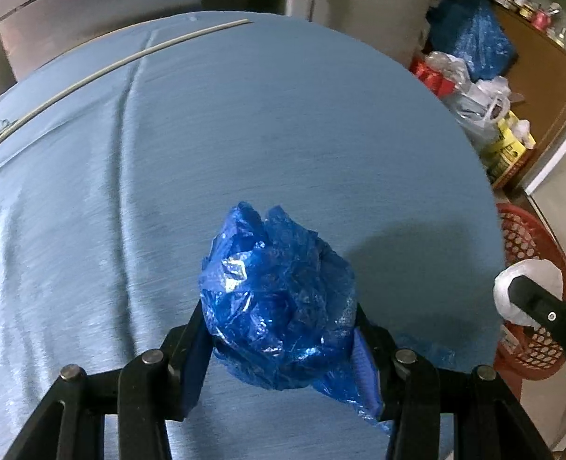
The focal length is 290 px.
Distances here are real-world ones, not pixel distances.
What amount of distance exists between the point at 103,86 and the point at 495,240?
0.501 m

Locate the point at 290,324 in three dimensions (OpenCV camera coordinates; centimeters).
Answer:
(0.2, 2.9, 8.6)

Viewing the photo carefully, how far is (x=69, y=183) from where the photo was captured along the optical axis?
213 mm

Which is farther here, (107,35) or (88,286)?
(107,35)

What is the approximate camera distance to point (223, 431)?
0.131 metres

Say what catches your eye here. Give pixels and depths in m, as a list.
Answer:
- blue tablecloth [183, 142]: 0.246 m
- long white rod [113, 67]: 0.331 m
- crumpled blue plastic bag [276, 305]: 0.085 m

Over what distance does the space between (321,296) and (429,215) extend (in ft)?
0.566

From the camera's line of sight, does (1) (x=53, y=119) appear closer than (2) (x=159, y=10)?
Yes

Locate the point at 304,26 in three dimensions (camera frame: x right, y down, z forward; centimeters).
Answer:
(4.3, -38.5, 44.3)

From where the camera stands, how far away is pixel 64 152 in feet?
0.773

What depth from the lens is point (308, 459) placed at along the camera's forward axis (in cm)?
12.5

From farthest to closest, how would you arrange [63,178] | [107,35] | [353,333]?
[107,35], [63,178], [353,333]

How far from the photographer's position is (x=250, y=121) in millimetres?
266

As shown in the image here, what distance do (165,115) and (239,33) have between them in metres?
0.261

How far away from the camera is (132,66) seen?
1.101ft

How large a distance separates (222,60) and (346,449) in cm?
43.4

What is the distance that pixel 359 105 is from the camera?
298mm

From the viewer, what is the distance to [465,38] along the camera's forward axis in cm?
85.9
